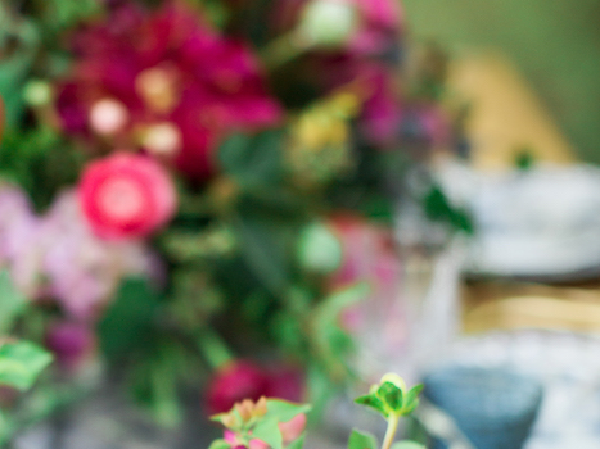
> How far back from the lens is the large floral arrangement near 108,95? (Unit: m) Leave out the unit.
1.450
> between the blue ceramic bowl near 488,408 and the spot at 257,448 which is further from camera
blue ceramic bowl near 488,408
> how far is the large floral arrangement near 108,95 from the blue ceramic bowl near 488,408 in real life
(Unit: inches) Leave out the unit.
14.1
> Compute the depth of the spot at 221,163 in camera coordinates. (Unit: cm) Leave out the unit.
144.3
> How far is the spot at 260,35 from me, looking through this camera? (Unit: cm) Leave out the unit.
157.5
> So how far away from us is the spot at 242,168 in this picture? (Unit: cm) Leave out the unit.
144.0
